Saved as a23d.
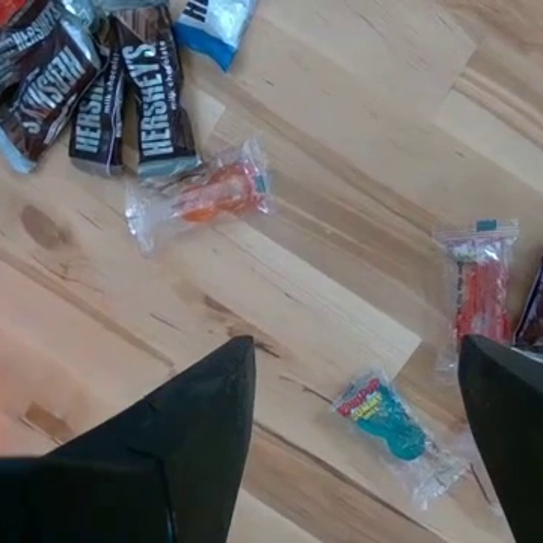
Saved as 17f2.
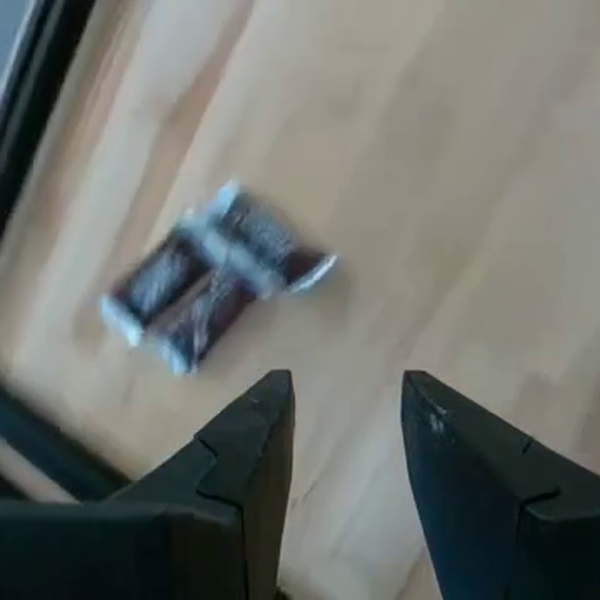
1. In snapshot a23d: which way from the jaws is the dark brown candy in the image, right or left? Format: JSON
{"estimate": "left"}
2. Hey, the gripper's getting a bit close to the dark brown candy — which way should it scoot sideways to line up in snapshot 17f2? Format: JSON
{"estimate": "left"}
